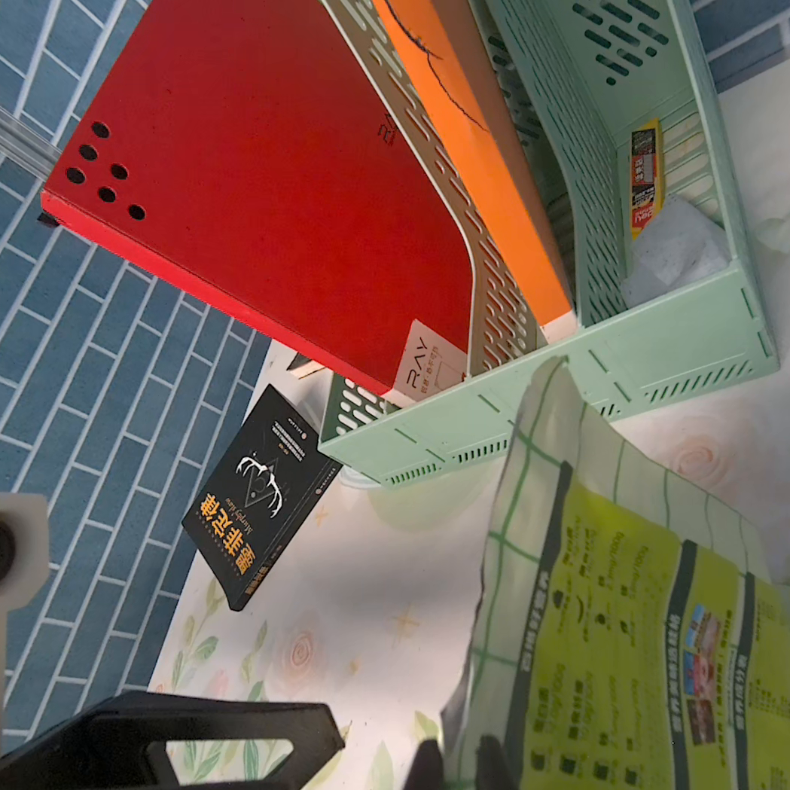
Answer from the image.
(1) In reach or out of reach: with a 3 cm straight-line reach from the fingertips, is the crinkly green-and-cream stand-up pouch at (637, 647) within reach? Reply YES or NO.
Solution: NO
(2) Which side of the image would the orange folder at (456, 107) move toward on its way to the crinkly green-and-cream stand-up pouch at (637, 647), the left or the right?
Solution: right
(3) hey, quick one: if someone slid the orange folder at (456, 107) over to the crinkly green-and-cream stand-up pouch at (637, 647), would it be getting closer to the camera or farther from it?
Solution: closer
(4) Say whether the crinkly green-and-cream stand-up pouch at (637, 647) appears up or down from the orange folder at (456, 107) in the image.
Solution: down
